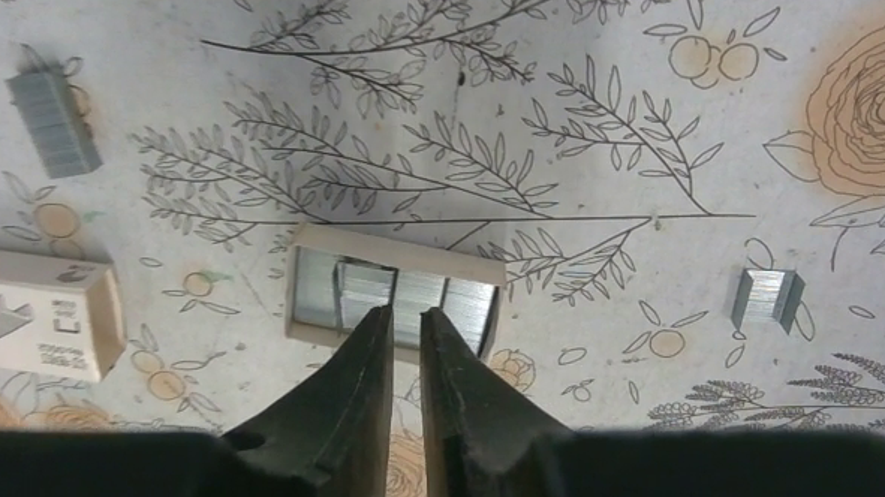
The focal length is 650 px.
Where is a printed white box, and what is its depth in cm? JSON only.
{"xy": [17, 310], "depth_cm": 17.7}
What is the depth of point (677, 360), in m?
0.179
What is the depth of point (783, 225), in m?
0.158
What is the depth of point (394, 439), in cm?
20.5
